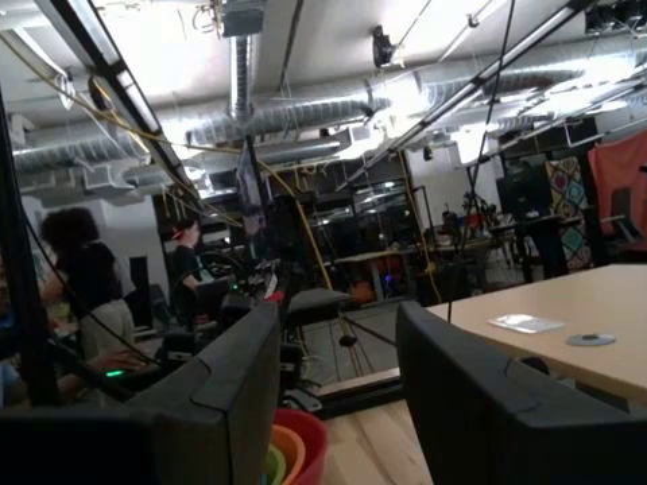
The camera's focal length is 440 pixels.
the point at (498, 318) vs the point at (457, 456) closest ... point at (457, 456)
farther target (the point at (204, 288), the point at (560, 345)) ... point at (560, 345)
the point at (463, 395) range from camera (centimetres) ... 7.1
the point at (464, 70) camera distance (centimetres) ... 425.8
